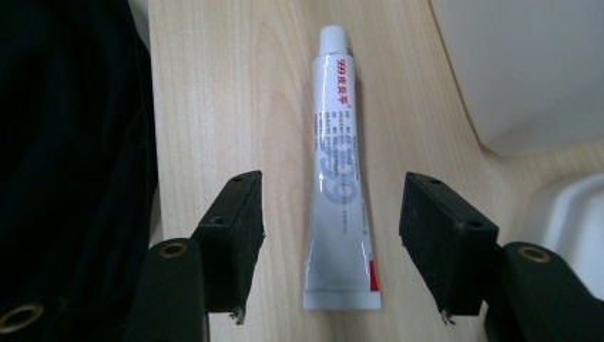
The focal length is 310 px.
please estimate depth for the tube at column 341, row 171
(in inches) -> ~5.5 inches.
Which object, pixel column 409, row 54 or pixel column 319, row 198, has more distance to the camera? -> Pixel column 409, row 54.
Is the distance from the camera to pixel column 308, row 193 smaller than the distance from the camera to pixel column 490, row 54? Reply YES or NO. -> NO.
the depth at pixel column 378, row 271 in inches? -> ~5.8 inches.
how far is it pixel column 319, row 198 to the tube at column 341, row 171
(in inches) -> ~0.6 inches.
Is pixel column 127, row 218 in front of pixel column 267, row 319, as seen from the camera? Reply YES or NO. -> NO.
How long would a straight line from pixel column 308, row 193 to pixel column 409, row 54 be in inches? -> ~3.7 inches.
